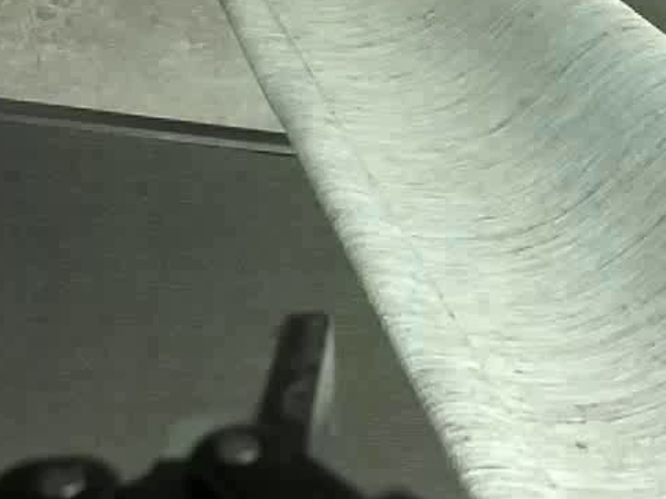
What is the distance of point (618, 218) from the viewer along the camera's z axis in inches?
17.83

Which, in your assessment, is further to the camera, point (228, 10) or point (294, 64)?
point (228, 10)

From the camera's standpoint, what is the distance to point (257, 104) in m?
1.569

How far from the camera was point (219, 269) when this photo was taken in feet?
5.516

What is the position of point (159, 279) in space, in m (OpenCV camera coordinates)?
(-0.279, 0.047, 1.668)

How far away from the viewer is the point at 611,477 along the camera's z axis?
0.347 meters

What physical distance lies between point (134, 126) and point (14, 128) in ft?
0.547

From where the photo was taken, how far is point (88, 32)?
1471mm

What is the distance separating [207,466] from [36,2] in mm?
1429

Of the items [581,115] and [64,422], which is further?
[64,422]

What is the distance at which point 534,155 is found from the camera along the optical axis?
513 mm

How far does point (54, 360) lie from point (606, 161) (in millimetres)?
1385

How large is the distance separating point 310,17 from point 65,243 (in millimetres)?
1006

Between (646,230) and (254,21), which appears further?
(254,21)

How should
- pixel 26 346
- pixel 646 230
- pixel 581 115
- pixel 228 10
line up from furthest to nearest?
pixel 26 346 → pixel 228 10 → pixel 581 115 → pixel 646 230

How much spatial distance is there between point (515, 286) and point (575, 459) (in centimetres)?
10.1

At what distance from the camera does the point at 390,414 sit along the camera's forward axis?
1.972 m

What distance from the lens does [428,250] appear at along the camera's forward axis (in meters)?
0.442

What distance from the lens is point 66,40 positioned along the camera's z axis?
57.98 inches

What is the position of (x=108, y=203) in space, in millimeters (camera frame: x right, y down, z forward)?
(-341, -72, 1573)

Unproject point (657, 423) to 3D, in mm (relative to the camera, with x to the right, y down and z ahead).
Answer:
(119, 64, 366)

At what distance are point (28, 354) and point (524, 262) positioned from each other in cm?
138.5

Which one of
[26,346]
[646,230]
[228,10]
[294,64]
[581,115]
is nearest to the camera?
[646,230]
